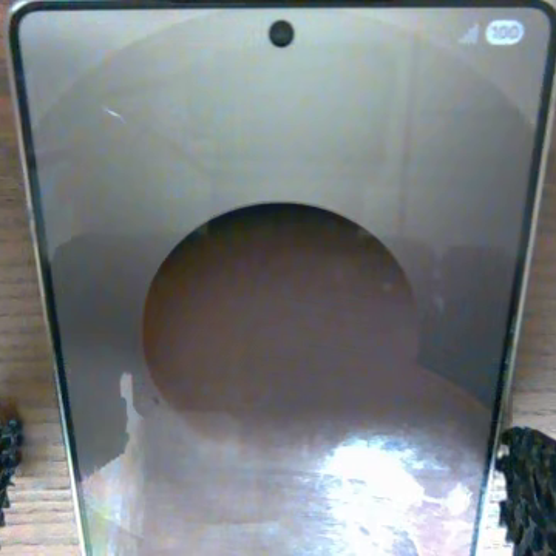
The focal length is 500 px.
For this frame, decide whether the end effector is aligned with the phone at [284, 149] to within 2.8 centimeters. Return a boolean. False
